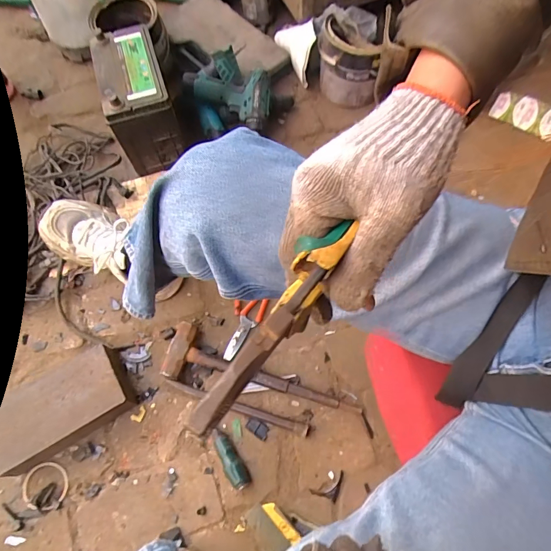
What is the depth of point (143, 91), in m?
0.698
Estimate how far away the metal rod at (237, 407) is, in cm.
66.4
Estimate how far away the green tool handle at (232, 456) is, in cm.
64.9
